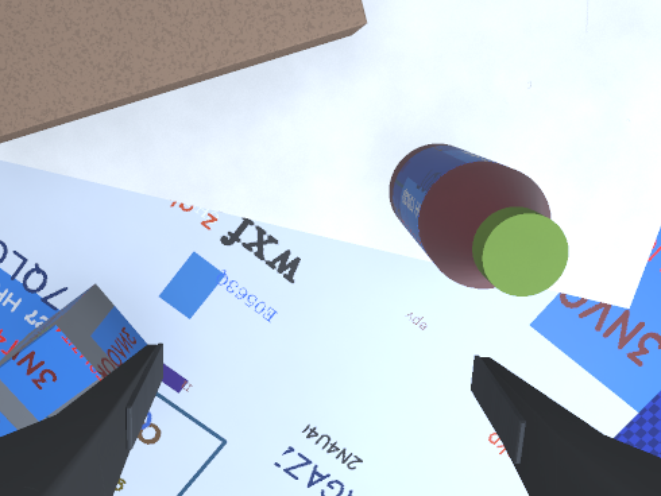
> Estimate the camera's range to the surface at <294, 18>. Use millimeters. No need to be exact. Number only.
274
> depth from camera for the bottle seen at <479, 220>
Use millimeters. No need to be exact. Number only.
246
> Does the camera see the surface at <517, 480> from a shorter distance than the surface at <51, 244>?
no
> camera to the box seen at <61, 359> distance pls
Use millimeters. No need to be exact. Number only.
310
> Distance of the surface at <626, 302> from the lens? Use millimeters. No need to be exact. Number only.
394
